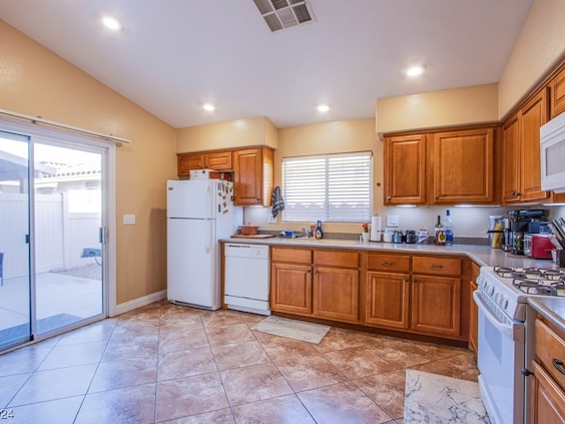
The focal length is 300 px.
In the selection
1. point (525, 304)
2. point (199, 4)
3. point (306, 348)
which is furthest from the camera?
point (306, 348)

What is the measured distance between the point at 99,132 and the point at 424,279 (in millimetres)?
3807

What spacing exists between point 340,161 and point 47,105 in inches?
128

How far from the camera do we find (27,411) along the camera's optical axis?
74.2 inches

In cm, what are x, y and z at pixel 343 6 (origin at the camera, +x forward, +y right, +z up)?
(221, 45, 152)

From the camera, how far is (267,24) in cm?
244

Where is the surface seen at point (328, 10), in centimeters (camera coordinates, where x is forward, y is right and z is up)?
(225, 34, 152)

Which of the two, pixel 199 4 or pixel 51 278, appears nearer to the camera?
pixel 199 4

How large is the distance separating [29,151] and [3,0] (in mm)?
1228

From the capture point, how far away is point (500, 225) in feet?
9.64

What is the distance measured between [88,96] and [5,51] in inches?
30.2

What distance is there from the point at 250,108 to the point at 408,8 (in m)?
2.03

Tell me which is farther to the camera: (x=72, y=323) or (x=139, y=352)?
(x=72, y=323)

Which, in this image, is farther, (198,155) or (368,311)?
(198,155)

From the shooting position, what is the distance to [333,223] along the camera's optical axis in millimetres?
3922

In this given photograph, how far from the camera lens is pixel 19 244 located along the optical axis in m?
2.77

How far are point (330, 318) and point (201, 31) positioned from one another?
10.0 feet

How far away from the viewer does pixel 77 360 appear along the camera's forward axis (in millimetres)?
2529

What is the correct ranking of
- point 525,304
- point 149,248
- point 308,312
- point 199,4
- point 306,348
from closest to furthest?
point 525,304 → point 199,4 → point 306,348 → point 308,312 → point 149,248

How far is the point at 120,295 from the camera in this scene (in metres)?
3.69

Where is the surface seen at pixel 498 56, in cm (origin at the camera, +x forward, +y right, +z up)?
(257, 184, 132)

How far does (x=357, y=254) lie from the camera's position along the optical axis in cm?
315

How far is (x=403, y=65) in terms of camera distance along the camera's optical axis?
109 inches
